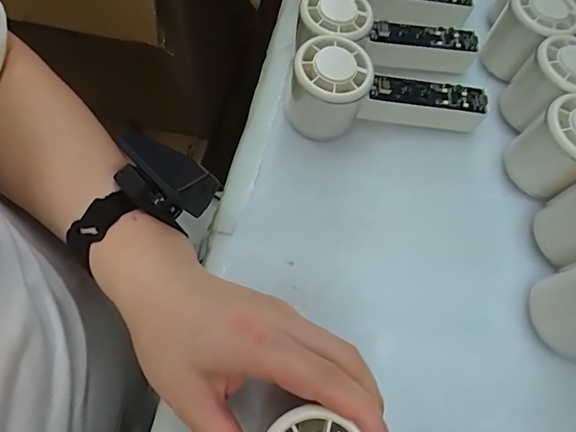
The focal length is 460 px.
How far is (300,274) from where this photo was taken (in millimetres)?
311

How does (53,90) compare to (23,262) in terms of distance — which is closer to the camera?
(23,262)

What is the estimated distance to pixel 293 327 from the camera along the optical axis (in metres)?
0.229

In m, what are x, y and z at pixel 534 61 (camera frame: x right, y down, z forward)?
(0.181, -0.114, 0.335)

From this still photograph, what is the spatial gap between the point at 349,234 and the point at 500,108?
17.3cm

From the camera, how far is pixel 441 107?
0.340 metres

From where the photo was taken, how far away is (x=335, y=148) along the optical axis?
35.6 centimetres

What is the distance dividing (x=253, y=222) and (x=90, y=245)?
0.109 meters

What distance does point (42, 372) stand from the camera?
0.826 feet

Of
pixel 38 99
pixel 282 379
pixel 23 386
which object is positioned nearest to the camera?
pixel 282 379

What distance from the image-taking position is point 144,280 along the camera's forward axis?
0.827 ft

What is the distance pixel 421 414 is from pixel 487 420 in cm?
3.9

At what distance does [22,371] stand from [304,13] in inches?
11.78

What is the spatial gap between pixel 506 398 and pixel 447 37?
275 millimetres

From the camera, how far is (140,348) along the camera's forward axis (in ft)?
0.797

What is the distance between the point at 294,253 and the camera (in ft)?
1.030

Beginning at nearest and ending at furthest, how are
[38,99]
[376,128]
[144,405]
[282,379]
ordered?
[282,379] < [38,99] < [376,128] < [144,405]

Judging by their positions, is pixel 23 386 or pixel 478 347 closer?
pixel 23 386

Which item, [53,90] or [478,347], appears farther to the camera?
[53,90]

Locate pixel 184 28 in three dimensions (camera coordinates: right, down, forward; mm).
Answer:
(-124, -225, 545)

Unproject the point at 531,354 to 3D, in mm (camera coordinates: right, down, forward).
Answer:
(156, 89, 292)

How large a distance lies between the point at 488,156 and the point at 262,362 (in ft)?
0.818

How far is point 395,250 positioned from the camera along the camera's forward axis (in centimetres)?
32.2
